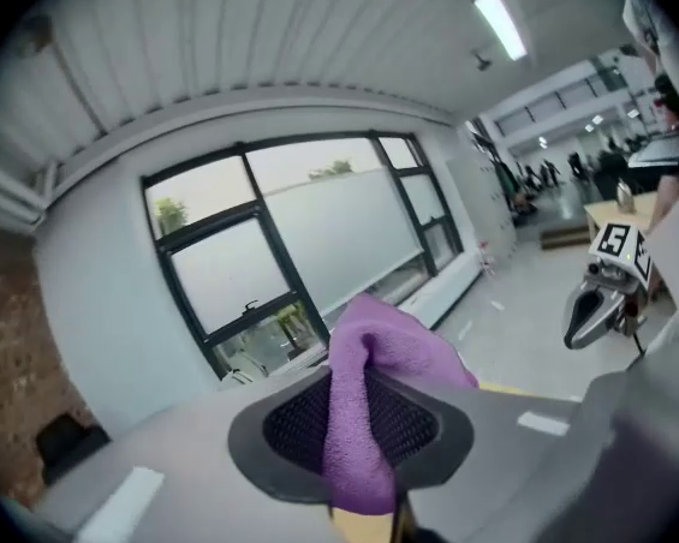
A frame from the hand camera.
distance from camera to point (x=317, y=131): 173 centimeters
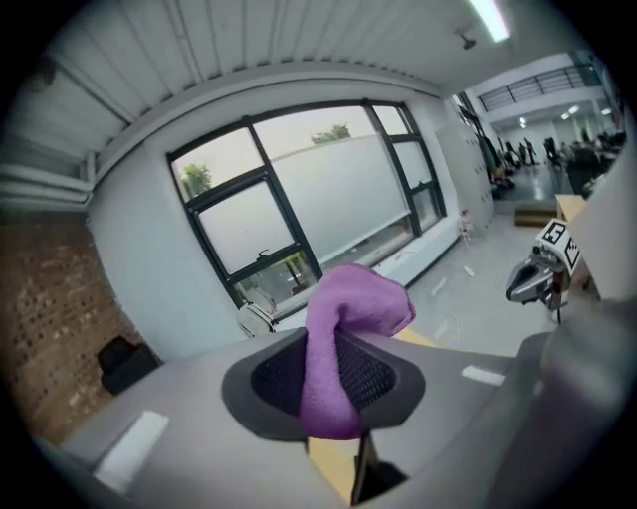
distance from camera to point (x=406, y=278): 170 centimeters
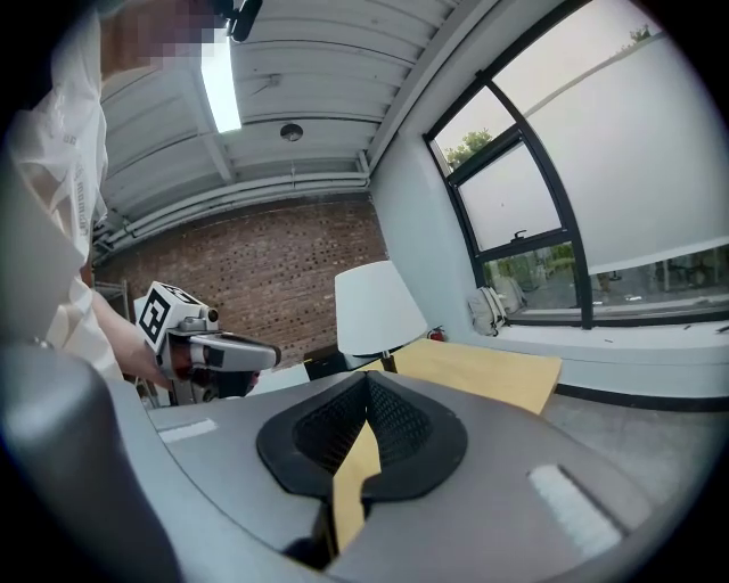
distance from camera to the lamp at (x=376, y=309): 33 centimeters
